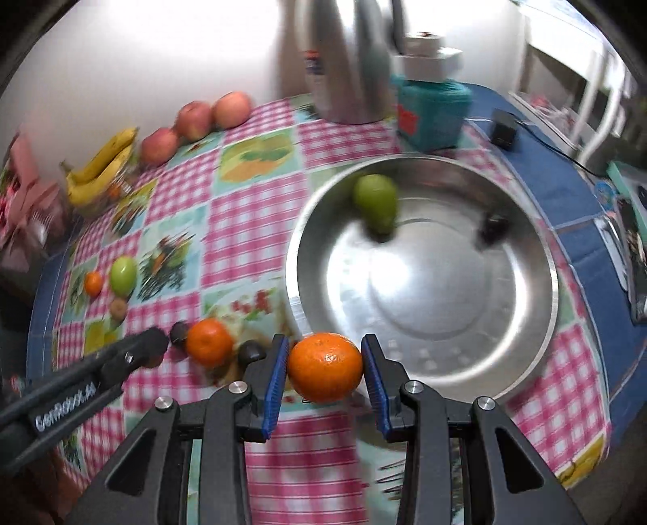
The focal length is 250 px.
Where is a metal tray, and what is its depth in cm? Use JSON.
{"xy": [468, 316], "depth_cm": 17.5}
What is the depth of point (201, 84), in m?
0.314
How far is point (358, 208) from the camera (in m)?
0.226
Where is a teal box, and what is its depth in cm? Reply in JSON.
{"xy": [432, 110], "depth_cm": 20.2}
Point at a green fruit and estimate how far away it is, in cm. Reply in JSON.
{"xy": [374, 192], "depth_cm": 19.8}
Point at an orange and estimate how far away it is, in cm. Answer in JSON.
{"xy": [324, 365], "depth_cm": 9.7}
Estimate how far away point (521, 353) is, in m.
0.138
